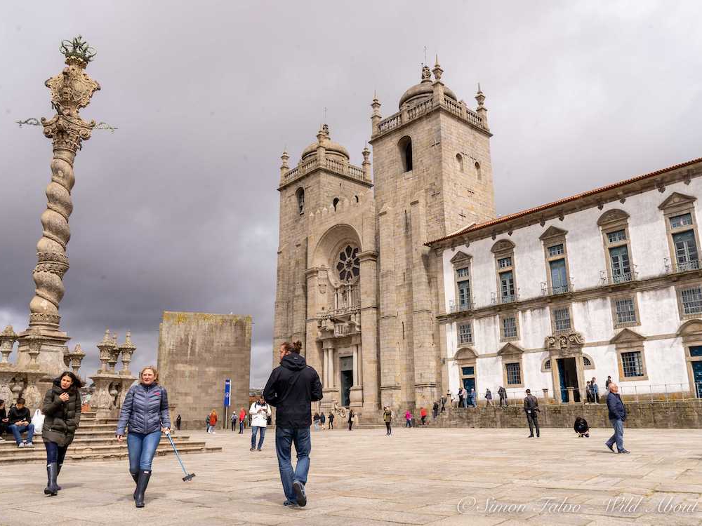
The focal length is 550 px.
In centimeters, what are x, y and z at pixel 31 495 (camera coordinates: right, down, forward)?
(-399, 291, 702)

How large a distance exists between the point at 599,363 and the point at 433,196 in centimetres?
1480

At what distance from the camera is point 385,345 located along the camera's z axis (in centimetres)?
3461

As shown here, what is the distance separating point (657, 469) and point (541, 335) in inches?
821

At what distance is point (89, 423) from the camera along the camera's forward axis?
16091 millimetres

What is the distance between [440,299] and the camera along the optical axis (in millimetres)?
33539

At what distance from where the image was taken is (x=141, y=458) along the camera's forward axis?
6.54 metres

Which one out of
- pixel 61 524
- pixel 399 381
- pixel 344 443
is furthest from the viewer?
pixel 399 381

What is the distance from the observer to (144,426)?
677cm

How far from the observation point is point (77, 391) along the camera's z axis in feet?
26.8

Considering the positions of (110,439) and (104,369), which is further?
(104,369)

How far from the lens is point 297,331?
138ft

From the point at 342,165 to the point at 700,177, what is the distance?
1148 inches

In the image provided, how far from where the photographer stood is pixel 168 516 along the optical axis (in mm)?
5391

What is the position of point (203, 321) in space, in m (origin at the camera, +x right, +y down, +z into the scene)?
(-10.75, 4.27, 40.53)

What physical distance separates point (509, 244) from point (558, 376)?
773 centimetres

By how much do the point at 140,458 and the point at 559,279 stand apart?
84.5 feet

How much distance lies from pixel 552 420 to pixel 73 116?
22.5m

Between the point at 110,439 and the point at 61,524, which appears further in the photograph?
the point at 110,439

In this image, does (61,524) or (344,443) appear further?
(344,443)

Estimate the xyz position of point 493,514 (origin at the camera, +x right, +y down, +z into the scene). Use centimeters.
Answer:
(135, 238, 518)

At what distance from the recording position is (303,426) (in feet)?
20.3

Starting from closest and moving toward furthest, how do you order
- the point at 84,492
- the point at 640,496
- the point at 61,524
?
the point at 61,524, the point at 640,496, the point at 84,492
